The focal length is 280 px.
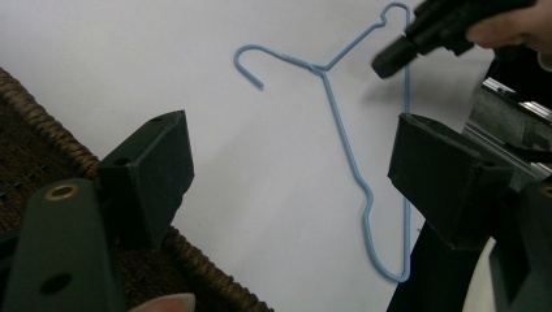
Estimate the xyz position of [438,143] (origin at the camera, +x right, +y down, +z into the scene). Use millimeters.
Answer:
(49, -4, 84)

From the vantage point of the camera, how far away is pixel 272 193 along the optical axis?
23.4 centimetres

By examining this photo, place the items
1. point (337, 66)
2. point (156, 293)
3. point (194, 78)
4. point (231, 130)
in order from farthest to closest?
point (337, 66) > point (194, 78) > point (231, 130) > point (156, 293)

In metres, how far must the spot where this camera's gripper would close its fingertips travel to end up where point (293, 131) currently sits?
0.16

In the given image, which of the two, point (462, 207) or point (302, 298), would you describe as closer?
point (462, 207)

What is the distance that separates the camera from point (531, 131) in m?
1.29

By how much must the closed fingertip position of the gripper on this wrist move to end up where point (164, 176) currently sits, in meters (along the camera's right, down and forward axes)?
(-0.039, 0.011, -0.021)

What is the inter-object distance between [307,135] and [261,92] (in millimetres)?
65

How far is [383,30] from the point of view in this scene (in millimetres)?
380

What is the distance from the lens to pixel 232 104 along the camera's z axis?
0.27m

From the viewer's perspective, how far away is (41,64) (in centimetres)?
25.0

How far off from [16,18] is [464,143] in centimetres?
37.9

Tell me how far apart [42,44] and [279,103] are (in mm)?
227

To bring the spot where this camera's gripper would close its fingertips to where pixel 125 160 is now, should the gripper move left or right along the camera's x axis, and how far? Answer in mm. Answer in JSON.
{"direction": "left", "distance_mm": 44}

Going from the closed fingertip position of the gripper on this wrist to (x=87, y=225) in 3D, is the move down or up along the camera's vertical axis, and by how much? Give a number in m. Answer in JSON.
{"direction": "down", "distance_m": 0.020}

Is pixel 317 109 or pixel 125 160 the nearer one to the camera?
pixel 125 160

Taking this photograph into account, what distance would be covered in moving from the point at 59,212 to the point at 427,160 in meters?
0.10

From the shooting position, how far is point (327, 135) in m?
0.28

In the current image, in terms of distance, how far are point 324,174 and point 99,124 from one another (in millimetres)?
196

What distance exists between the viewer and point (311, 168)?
0.831 feet

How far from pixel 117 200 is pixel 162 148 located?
2.0 cm

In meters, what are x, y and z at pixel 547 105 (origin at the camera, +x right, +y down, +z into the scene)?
(1.258, -0.233, 1.302)

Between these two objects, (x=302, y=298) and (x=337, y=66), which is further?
(x=337, y=66)

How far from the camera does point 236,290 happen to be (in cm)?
8.4

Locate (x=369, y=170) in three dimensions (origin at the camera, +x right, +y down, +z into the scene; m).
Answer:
(0.087, 0.014, 0.264)

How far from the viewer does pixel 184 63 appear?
11.17 inches

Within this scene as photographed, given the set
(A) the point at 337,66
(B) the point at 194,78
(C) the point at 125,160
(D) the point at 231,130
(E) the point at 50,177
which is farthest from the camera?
(A) the point at 337,66
